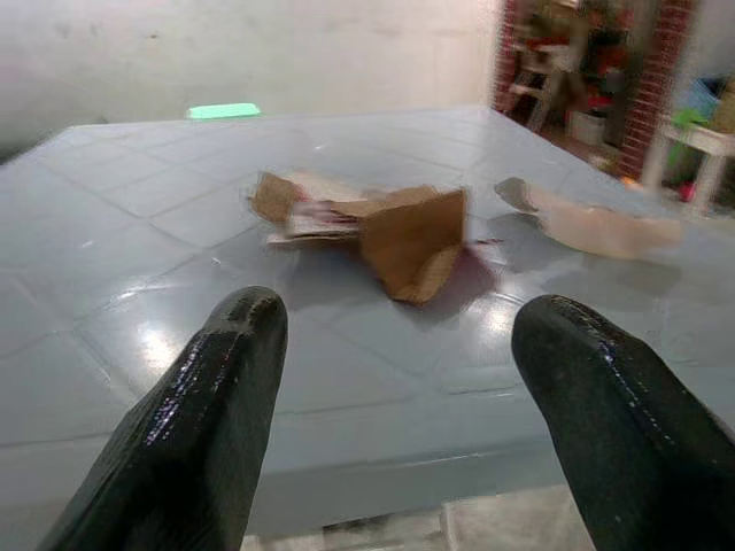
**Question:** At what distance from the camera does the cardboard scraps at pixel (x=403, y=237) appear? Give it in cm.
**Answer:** That's 33.7 cm.

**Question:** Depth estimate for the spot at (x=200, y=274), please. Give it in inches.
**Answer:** 13.9 in or so.

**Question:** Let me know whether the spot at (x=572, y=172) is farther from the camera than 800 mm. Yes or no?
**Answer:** No.

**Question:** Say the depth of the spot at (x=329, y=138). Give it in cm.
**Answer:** It's 80.3 cm away.

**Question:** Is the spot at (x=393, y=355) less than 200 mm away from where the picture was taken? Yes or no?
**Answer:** No.

